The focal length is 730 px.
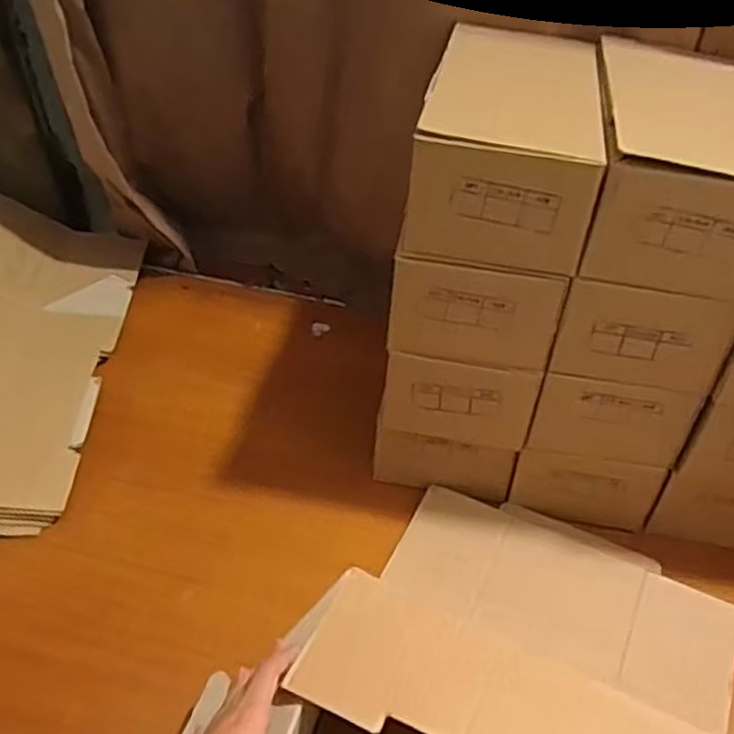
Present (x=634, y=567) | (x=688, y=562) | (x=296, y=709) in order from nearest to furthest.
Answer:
1. (x=296, y=709)
2. (x=634, y=567)
3. (x=688, y=562)

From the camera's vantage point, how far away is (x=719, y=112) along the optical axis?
1.869ft

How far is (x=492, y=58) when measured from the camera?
63.8 centimetres

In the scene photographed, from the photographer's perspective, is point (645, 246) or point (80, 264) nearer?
point (645, 246)

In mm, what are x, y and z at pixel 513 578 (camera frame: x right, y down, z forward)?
(142, 205, 705)

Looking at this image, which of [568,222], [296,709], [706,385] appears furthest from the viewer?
[706,385]

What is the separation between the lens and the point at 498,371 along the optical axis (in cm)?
64.4

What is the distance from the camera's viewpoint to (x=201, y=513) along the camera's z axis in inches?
29.82

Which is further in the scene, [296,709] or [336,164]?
[336,164]

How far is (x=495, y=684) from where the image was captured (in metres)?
0.50

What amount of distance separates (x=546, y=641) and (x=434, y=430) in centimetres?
21.7

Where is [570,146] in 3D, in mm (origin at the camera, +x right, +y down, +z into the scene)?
(147, -159, 523)

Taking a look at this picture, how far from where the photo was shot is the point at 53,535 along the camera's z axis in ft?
2.36

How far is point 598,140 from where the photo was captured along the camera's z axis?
0.53m

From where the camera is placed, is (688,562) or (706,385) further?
(688,562)

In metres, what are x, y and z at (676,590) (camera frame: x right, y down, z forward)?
(0.290, 0.210, 0.681)

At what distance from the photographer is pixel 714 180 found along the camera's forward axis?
0.50 m

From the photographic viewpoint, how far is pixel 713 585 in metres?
0.78

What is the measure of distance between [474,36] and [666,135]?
0.767 ft

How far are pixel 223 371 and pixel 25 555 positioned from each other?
0.953ft

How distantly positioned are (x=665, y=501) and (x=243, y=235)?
670 mm

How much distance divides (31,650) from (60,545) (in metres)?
0.10

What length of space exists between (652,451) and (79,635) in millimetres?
552
